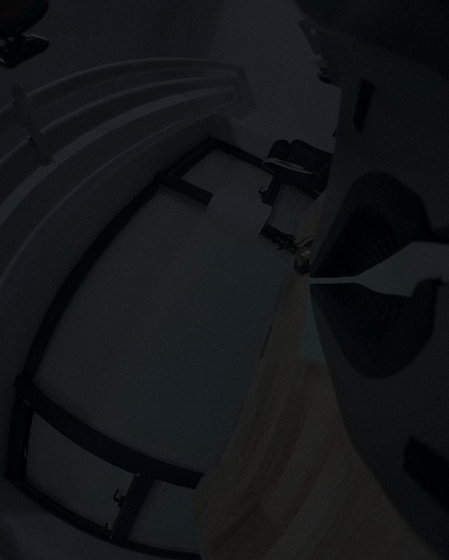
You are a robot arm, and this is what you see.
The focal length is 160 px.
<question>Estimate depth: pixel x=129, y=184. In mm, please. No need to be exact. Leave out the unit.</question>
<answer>869</answer>
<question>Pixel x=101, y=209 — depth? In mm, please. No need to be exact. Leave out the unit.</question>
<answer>767</answer>
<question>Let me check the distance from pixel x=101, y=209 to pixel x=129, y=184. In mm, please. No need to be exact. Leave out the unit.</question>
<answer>249</answer>
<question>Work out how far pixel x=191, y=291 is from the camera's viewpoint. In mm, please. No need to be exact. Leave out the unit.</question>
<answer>916</answer>
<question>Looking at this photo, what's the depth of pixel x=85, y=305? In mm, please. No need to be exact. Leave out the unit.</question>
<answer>753</answer>
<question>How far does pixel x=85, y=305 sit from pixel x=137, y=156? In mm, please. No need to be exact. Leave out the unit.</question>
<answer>892</answer>
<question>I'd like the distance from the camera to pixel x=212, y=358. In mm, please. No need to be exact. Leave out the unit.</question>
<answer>816</answer>
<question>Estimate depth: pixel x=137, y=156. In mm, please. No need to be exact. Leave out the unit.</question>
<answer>782</answer>
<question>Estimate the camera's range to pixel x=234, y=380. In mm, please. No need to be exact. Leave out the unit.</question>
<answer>799</answer>
